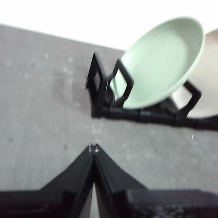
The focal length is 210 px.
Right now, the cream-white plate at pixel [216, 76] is 383 millimetres from the gripper tips.
